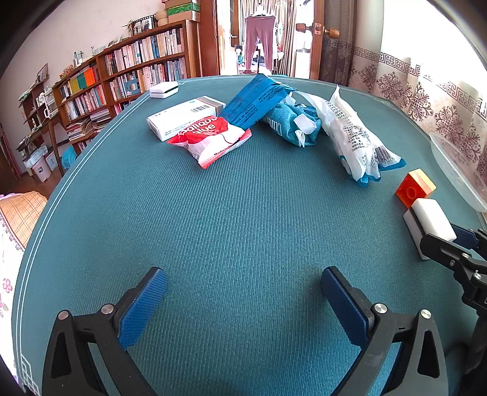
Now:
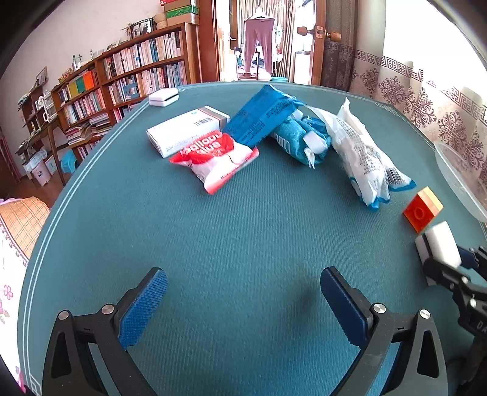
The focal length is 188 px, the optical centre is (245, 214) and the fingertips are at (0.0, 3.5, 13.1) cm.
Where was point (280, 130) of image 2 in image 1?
[272, 114]
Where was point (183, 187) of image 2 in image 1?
[179, 165]
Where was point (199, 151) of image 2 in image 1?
[195, 131]
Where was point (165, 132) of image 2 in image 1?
[164, 118]
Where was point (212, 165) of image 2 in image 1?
[206, 144]
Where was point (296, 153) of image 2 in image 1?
[287, 134]
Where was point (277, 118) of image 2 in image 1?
[269, 103]
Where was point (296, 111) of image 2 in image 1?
[288, 98]
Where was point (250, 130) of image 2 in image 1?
[244, 114]
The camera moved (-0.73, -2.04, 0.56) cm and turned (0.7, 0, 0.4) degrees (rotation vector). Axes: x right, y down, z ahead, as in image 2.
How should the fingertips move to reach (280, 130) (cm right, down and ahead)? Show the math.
Match in image 1: (272, 114)
Lens distortion: too large to triangulate
Depth ≈ 18.6 cm
Right of the camera ≈ 3.8 cm
Down from the camera ≈ -9.0 cm
Offset = (right, down, depth) - fingertips = (3.8, -9.0, 18.6) - (0.0, 3.5, 13.1) = (3.8, -12.5, 5.5) cm
Would closing now pinch that exact spot? no
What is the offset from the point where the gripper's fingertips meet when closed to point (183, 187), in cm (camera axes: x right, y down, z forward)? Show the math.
Match in image 1: (179, 165)
Lens distortion: too large to triangulate
Depth ≈ 17.5 cm
Right of the camera ≈ -6.1 cm
Down from the camera ≈ -2.6 cm
Offset = (right, down, depth) - fingertips = (-6.1, -2.6, 17.5) - (0.0, 3.5, 13.1) = (-6.1, -6.1, 4.4) cm
Would closing now pinch that exact spot? no
